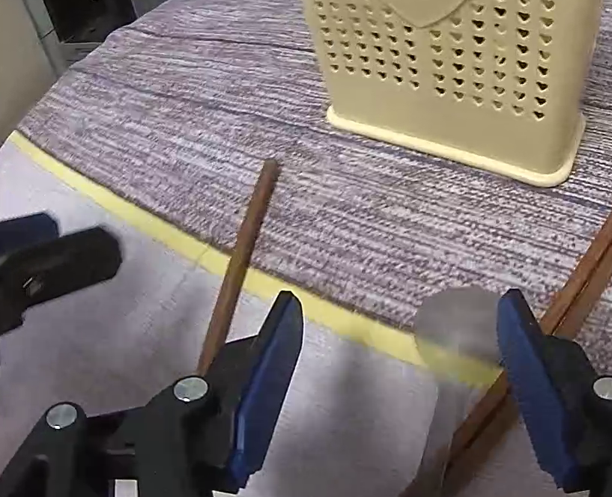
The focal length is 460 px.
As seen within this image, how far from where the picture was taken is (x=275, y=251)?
0.202 m

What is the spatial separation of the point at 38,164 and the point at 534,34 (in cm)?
33.5

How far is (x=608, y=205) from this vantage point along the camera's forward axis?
0.168 meters

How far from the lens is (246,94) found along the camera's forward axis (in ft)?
0.939

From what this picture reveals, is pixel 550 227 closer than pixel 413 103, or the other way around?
pixel 550 227

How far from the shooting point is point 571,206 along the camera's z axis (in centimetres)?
17.4

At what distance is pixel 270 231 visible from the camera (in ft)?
0.687

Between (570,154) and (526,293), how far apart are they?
76 mm

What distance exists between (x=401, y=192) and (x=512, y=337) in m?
0.114

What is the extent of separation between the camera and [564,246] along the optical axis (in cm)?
16.4

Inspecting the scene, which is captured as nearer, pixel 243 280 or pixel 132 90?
pixel 243 280

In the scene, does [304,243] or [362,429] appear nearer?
[362,429]

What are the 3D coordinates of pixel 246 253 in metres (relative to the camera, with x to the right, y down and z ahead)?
(-0.026, 0.002, 0.201)

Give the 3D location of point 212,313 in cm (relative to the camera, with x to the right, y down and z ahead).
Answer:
(-3.9, 2.7, 18.5)

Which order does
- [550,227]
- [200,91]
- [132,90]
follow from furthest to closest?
[132,90] > [200,91] > [550,227]

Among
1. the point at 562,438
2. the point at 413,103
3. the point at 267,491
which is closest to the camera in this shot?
the point at 562,438

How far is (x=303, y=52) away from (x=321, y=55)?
101 mm

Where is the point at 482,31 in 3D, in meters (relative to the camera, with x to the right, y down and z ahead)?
(0.063, -0.080, 0.147)

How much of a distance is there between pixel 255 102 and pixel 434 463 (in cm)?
22.6

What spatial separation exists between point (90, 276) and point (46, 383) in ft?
0.292

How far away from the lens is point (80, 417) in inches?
3.03

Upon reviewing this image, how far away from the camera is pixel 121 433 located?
0.078 metres

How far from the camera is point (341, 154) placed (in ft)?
0.751
